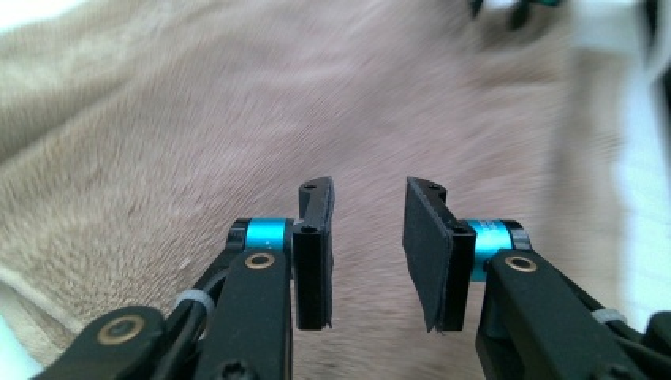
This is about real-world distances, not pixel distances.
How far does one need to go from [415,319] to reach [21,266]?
16.7 centimetres

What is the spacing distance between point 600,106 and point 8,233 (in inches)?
13.16

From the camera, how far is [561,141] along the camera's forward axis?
7.97 inches

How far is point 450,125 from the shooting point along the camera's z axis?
0.673 feet

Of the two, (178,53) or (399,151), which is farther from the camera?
(178,53)

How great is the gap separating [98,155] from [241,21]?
0.14 metres

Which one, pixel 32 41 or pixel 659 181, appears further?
pixel 32 41

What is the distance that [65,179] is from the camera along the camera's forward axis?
0.561 ft

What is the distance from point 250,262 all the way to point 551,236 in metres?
0.16

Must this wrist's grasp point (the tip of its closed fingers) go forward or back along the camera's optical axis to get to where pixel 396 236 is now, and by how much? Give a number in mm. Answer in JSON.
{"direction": "forward", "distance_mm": 48}

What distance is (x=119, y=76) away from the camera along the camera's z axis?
0.22m

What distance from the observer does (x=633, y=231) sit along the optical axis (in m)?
0.17

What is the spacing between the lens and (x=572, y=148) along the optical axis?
201 mm

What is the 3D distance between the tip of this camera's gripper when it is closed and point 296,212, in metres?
0.06

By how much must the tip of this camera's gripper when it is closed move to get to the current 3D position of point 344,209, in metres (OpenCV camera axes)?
(-0.005, 0.002, 0.055)

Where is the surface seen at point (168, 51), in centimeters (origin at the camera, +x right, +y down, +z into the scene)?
(-11.5, -9.5, 23.5)

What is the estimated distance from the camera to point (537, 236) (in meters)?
0.17

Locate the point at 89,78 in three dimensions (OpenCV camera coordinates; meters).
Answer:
(-0.156, -0.071, 0.216)

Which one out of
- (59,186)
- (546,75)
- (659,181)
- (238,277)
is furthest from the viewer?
(546,75)

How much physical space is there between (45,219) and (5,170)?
4.3cm

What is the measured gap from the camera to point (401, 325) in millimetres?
139

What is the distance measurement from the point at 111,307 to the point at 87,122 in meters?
0.12

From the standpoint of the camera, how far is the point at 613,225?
6.79 inches

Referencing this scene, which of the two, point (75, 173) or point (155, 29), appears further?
point (155, 29)

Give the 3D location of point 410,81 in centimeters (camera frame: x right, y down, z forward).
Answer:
(4.9, -7.1, 22.6)

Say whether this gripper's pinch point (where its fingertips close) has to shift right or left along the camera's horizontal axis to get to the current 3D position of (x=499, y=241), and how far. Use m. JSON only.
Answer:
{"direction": "right", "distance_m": 0.028}

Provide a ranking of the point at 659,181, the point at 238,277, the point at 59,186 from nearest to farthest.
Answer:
1. the point at 238,277
2. the point at 59,186
3. the point at 659,181
